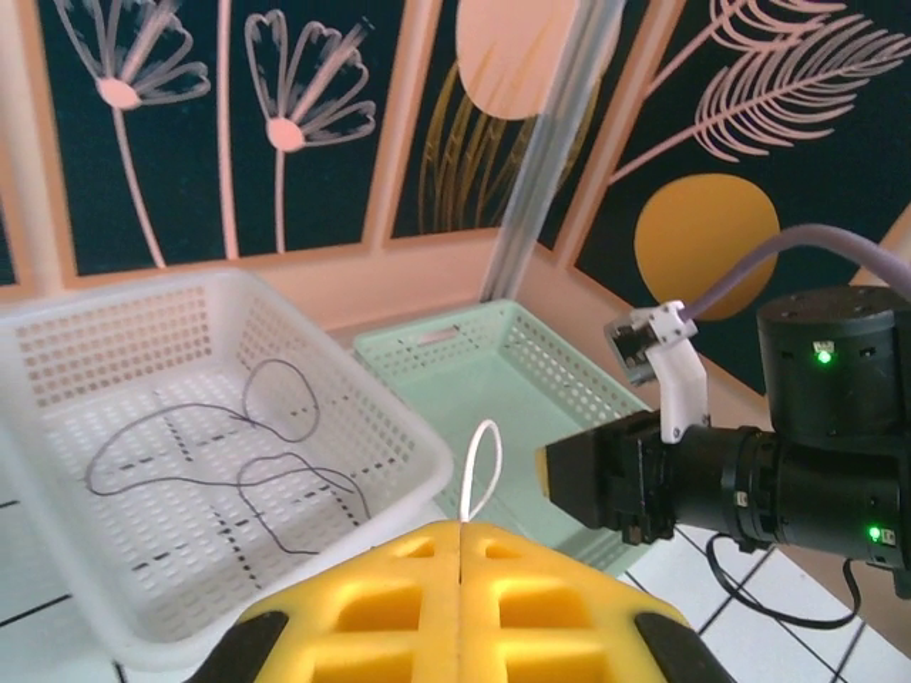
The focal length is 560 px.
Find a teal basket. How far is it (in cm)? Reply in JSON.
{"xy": [476, 363], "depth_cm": 74.6}
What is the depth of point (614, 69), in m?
0.711
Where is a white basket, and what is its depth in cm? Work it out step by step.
Location: (162, 561)
Opposite edges: (40, 529), (328, 337)
Span in pixels = √((328 − 40)² + (529 − 337)²) = 346 px
Real span ≈ 27.0 cm
Depth = focal length × real span / span in pixels = 560 × 27.0 / 346 = 43.7 cm
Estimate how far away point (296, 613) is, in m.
0.064
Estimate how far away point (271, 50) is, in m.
0.500
